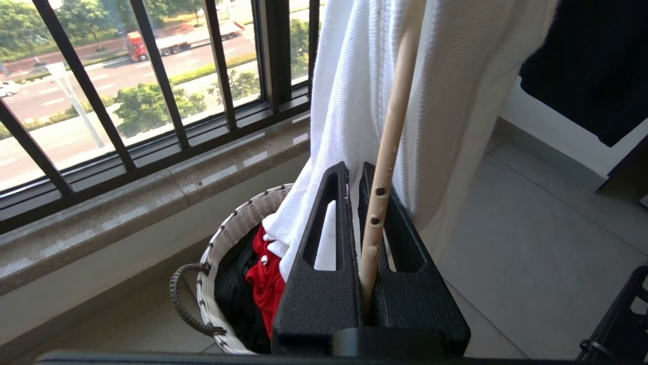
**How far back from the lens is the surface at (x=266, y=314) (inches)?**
Roughly 23.8 in.

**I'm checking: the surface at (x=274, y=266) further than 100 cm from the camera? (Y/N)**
N.

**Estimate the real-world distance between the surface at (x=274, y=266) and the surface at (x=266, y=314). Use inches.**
Roughly 3.4 in.

